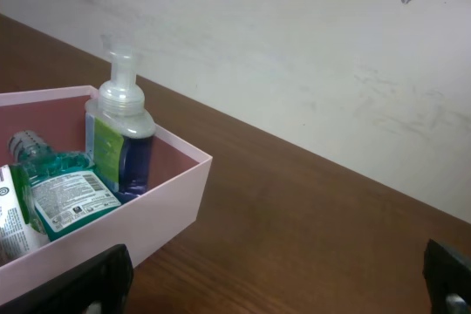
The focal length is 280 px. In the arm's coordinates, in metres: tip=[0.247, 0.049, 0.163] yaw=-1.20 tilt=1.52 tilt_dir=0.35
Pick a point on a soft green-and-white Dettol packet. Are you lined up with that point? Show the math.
Soft green-and-white Dettol packet: at (19, 236)
Where the gripper would land if it went straight down: below the image
Gap right in the image ≈ -0.147 m
Gap up in the image ≈ 0.083 m
Image right, in the arm's axes = (cos(yaw), sin(yaw)) = (cos(-1.20), sin(-1.20)) = (0.362, -0.932)
Image up, in the arm's axes = (-sin(yaw), cos(yaw)) = (0.932, 0.362)
Move = gap right · image right + gap up · image up = -0.147 · (0.362, -0.932) + 0.083 · (0.932, 0.362) = (0.024, 0.167) m
Target = tip + move = (0.247, 0.049) + (0.024, 0.167) = (0.271, 0.216) m
Length of the move = √(0.024² + 0.167²) = 0.169 m
Lined up (within 0.02 m)? 0.169 ≥ 0.02, so no
